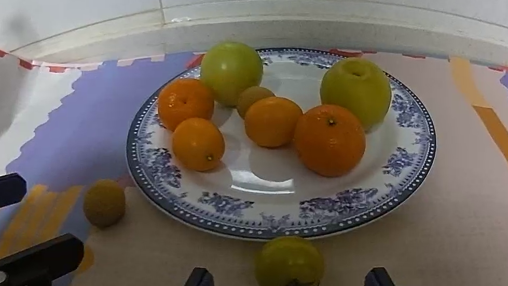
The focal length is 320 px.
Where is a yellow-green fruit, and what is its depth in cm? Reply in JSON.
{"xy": [288, 262], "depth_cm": 12.8}
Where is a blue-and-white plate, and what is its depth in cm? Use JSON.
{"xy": [262, 194], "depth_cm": 17.8}
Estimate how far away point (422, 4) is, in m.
0.272
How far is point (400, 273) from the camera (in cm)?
14.7
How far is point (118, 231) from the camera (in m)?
0.166
